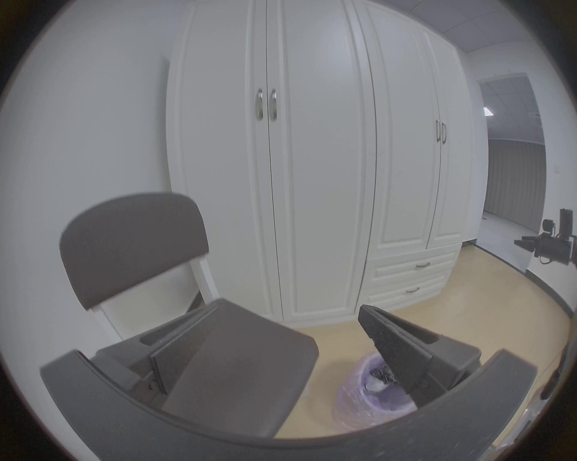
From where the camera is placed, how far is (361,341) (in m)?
0.680

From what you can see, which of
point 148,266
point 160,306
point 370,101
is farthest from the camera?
point 160,306

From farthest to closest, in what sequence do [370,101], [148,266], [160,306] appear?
[160,306] → [370,101] → [148,266]

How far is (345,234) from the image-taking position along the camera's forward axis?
0.612m

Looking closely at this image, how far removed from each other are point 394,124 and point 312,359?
81.7cm

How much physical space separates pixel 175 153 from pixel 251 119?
0.308 metres

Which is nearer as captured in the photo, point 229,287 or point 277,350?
point 277,350

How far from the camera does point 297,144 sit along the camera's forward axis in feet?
1.599

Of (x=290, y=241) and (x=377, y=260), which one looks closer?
(x=290, y=241)

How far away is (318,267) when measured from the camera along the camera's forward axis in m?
0.658

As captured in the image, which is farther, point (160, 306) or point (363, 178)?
point (160, 306)

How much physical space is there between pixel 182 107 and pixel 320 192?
0.610 meters

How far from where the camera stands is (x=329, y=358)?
24.20 inches

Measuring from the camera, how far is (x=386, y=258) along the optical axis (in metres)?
0.665

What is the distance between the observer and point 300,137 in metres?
0.479

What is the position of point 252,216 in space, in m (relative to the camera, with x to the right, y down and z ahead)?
(-0.132, -0.054, 0.565)

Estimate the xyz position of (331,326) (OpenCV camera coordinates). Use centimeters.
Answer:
(25.1, 55.7, 80.1)

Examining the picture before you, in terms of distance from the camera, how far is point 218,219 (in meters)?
0.561

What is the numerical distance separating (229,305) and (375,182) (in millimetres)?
684

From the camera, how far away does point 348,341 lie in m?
0.690

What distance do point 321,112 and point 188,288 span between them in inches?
45.99

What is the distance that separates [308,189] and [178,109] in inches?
22.72

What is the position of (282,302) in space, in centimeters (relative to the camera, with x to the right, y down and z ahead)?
(-2.5, 34.3, 71.5)
